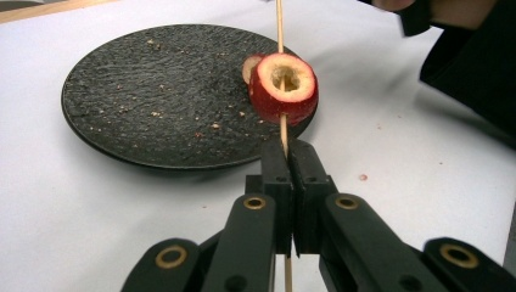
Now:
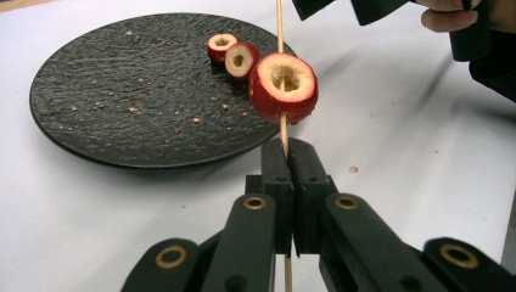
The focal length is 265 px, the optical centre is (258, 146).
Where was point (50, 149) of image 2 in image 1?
[77, 148]
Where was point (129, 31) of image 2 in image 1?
[150, 39]
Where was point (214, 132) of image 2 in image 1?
[233, 137]
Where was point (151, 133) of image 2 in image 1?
[174, 136]
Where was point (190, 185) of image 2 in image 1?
[210, 187]
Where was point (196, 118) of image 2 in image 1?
[215, 124]
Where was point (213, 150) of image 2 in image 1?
[233, 154]
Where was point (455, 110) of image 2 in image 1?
[458, 124]
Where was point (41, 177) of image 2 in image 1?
[70, 174]
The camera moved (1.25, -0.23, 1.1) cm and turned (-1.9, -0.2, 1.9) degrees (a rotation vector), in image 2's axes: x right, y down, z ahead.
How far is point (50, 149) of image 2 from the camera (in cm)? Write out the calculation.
Match in image 1: (77, 148)
Lens distortion: small
Without the rotation = (77, 148) rotated by (1.9, 0.2, -1.9) degrees = (78, 145)
Shift in x = 78 - 50 = 28 px
Pixels from centre = 78 - 258 = -180 px
Depth = (focal length * move right - pixels from centre * move ahead) / shift = (265 * 1.25 - (-180) * 1.1) / 28 = (331.25 - (-198)) / 28 = 529.25 / 28 = 18.9 cm
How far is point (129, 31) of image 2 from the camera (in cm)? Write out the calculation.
Match in image 1: (150, 39)
Lens distortion: small
Without the rotation = (150, 39) rotated by (1.9, 0.2, -1.9) degrees = (146, 32)
Shift in x = 146 - 129 = 17 px
Pixels from centre = 146 - 258 = -112 px
Depth = (focal length * move right - pixels from centre * move ahead) / shift = (265 * 1.25 - (-112) * 1.1) / 17 = (331.25 - (-123.2)) / 17 = 454.45 / 17 = 26.7 cm
